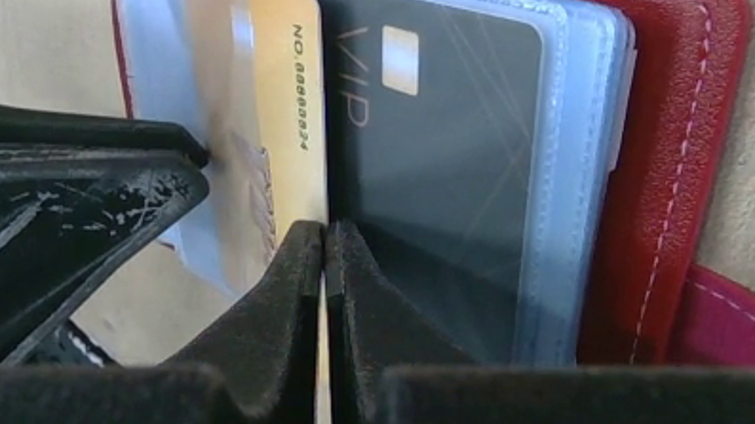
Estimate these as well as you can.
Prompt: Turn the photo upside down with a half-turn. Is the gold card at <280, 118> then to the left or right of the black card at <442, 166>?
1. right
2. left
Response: 1

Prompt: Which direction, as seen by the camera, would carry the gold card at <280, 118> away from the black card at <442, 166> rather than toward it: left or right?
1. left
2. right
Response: 1

